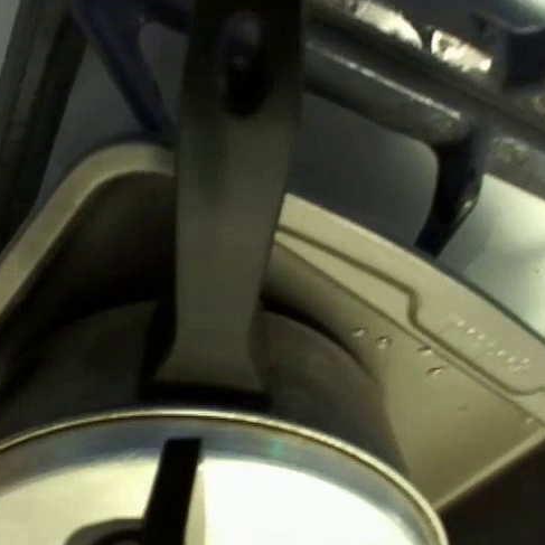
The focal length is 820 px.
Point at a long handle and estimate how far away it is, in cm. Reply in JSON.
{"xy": [232, 212], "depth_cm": 16.4}
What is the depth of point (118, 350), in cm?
22.5
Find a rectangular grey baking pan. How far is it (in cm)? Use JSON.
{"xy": [495, 336], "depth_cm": 20.7}
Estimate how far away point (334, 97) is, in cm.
24.0
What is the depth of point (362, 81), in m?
0.234
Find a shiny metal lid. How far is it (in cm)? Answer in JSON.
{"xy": [325, 526], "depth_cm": 21.6}
